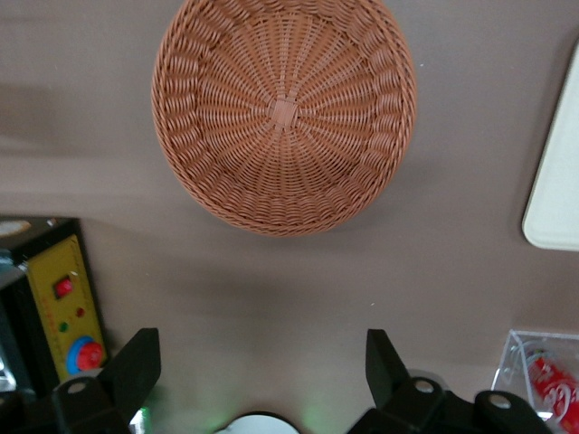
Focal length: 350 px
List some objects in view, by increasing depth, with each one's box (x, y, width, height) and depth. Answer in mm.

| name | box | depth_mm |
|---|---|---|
| brown wicker basket | [152, 0, 263, 236] | 433 |
| red soda can | [526, 344, 53, 90] | 438 |
| white plastic tray | [523, 43, 56, 208] | 448 |
| black and yellow machine | [0, 216, 108, 185] | 468 |
| white round object | [0, 221, 31, 17] | 473 |
| clear plastic container | [491, 330, 88, 104] | 526 |

